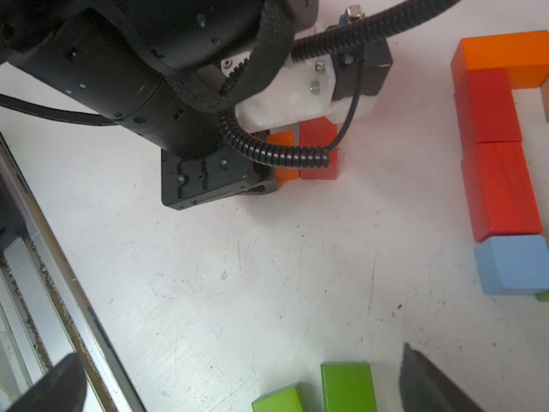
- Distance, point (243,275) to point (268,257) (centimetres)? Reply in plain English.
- Point (268,257) lies at a distance from point (243,275) of about 2.4 centimetres.
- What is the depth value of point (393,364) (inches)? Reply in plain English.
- The distance from the camera to point (393,364) is 9.9 inches.
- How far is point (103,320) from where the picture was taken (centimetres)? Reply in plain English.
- Looking through the camera, point (103,320) is about 28.7 centimetres away.
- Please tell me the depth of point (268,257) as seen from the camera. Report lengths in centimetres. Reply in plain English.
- Looking through the camera, point (268,257) is about 28.5 centimetres away.
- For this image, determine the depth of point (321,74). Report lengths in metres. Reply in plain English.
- The z-distance from the camera to point (321,74) is 0.194 metres.
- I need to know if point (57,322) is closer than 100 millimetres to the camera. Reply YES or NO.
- NO
